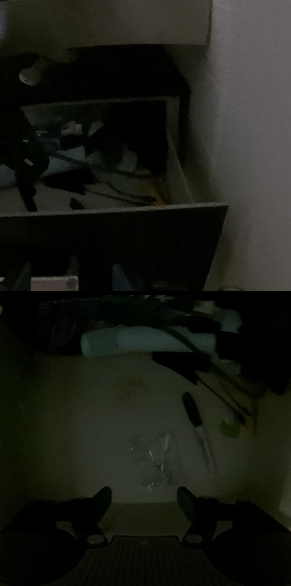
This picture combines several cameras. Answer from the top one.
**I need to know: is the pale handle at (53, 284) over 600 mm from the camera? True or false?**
False.

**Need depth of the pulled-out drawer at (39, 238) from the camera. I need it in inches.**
About 11.6 in.

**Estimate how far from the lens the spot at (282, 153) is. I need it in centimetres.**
About 24.0 cm.

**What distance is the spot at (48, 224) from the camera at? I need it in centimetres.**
About 28.9 cm.

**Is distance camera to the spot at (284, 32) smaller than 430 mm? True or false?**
True.

